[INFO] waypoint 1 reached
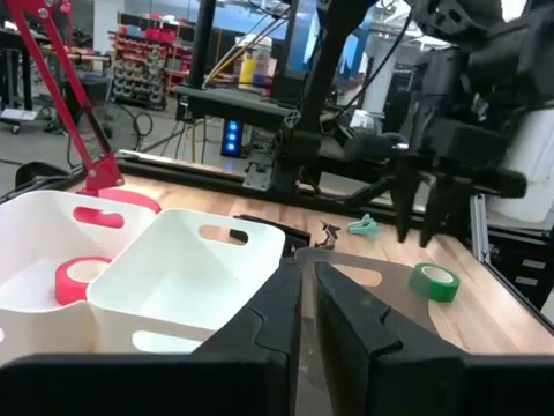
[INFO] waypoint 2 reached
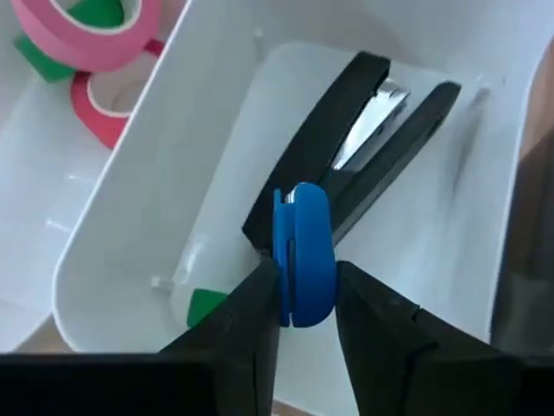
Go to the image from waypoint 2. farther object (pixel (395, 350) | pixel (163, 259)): Pixel (163, 259).
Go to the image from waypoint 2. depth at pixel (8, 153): 23.8 cm.
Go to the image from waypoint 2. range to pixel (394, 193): 22.0 cm.
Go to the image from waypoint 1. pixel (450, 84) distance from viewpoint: 37.6 cm.
